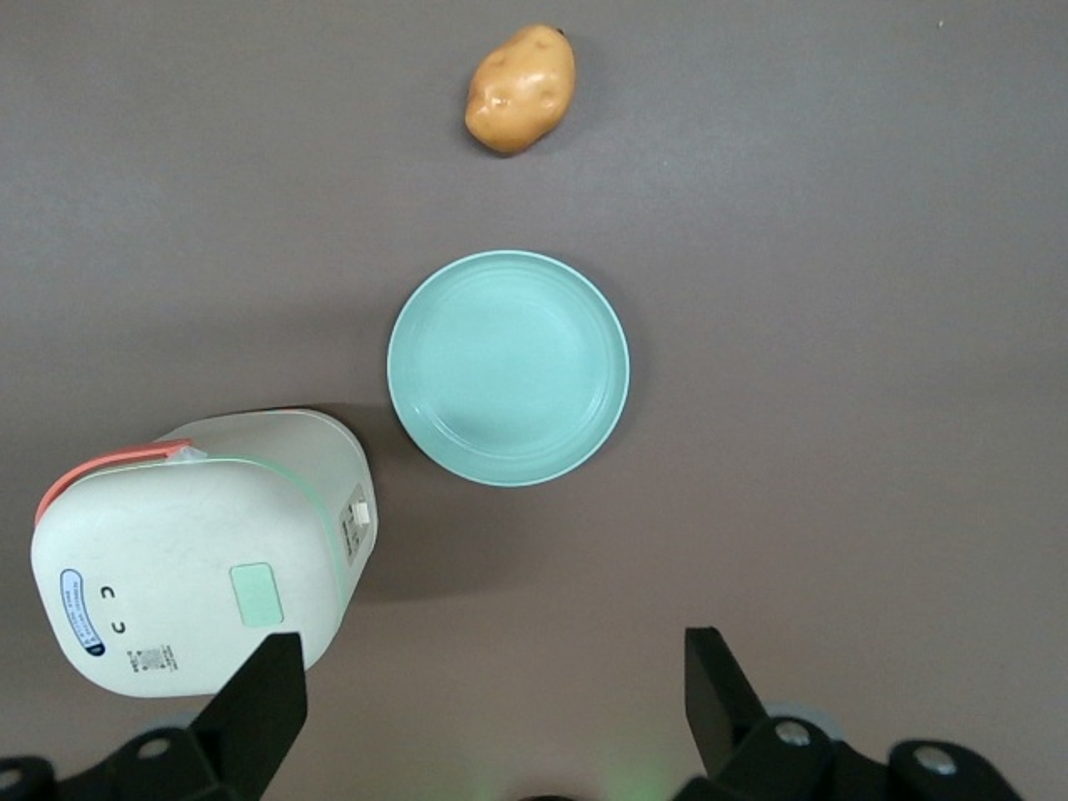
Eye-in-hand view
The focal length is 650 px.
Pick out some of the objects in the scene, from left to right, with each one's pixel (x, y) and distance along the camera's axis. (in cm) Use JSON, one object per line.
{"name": "white rice cooker", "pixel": [159, 566], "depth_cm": 39.9}
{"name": "turquoise plate", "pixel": [506, 367], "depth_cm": 55.1}
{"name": "yellow potato", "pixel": [523, 89], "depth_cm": 45.0}

